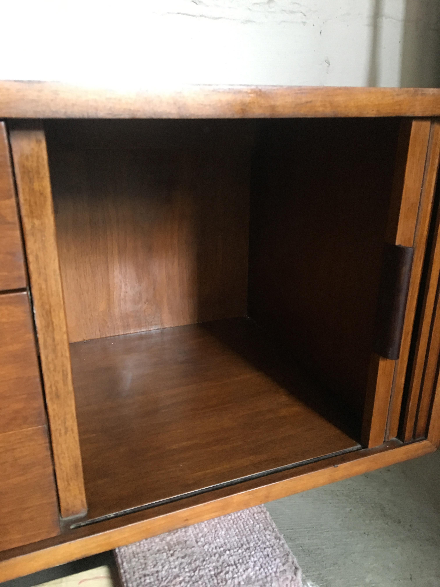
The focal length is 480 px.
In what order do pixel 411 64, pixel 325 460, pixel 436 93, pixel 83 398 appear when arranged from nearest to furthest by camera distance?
pixel 436 93 < pixel 325 460 < pixel 83 398 < pixel 411 64

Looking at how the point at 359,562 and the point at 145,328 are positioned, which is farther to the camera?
the point at 145,328

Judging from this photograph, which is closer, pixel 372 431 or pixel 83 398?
pixel 372 431

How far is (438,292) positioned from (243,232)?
47cm

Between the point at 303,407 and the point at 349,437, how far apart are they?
0.09 meters

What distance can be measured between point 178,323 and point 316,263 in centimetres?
36

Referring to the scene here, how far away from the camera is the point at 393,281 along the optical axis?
565mm

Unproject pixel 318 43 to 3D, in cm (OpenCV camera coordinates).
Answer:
(21, -53, 100)

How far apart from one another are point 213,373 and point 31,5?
2.25 feet

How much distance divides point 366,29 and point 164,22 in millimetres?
455

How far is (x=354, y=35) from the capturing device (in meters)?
1.02

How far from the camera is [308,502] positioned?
87 centimetres

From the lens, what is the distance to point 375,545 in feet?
2.53

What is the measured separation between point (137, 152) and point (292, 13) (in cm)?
44

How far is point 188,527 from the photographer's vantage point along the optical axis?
743 mm

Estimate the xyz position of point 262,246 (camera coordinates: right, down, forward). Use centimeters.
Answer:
(8, -9, 93)

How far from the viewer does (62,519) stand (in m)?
0.51

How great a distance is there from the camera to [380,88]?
0.48 meters

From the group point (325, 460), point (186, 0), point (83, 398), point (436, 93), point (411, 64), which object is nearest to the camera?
point (436, 93)

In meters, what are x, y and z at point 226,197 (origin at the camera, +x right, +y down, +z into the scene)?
(0.01, -0.19, 0.94)

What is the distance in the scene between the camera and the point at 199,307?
1.00m

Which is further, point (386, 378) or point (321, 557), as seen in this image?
point (321, 557)

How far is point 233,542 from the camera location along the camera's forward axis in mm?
715
